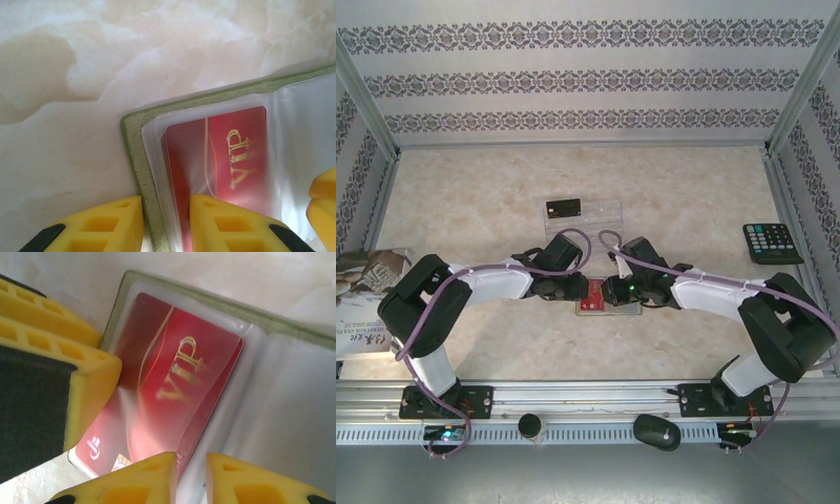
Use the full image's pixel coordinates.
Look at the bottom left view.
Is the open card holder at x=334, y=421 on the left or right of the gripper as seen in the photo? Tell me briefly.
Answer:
Right, judging by the image.
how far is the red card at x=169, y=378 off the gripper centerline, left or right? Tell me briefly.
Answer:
1.0 cm to the left.
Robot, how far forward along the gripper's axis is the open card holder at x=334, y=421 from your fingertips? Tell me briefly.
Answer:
0.9 cm or so.
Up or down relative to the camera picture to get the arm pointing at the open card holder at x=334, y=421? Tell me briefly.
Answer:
Move the hand up.
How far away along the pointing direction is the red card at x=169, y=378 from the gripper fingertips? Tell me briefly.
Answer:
3.7 cm.
